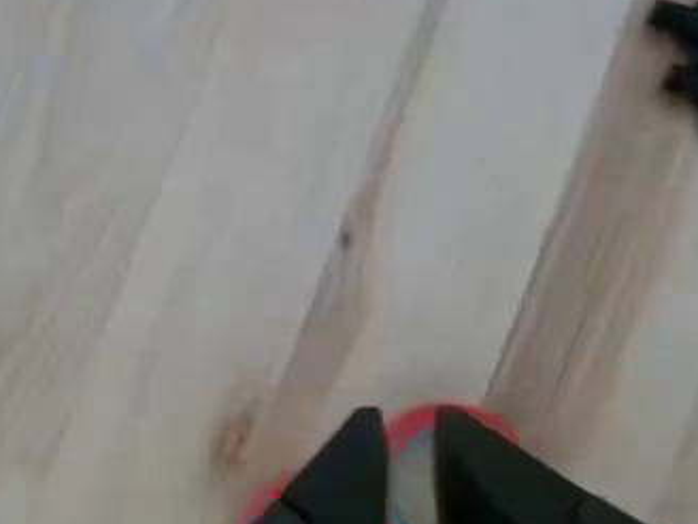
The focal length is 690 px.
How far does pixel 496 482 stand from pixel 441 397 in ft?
0.315

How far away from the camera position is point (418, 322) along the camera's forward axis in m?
0.173

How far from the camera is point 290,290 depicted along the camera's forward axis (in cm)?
17.4

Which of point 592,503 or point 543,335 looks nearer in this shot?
point 592,503

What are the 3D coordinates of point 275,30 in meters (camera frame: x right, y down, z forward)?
(-0.019, -0.059, 0.181)

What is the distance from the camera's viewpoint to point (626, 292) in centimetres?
17.2

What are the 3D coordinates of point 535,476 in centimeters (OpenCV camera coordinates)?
(2.1, 2.4, 7.6)

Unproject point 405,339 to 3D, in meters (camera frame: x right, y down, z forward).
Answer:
(0.014, 0.020, 0.172)

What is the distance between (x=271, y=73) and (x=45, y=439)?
0.111 meters

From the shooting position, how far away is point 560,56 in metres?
0.178

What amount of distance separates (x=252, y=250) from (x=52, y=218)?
53mm

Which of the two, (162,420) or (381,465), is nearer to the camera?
(381,465)

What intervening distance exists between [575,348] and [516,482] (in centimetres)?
10.3

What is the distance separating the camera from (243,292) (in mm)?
175

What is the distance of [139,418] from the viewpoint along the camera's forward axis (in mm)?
173

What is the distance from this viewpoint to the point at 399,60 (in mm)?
179

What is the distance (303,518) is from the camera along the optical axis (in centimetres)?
6.7

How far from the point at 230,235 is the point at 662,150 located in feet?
0.362

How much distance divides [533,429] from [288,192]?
0.085m

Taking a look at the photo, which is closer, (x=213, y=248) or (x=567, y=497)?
(x=567, y=497)

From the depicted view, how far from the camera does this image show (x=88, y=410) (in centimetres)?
17.3
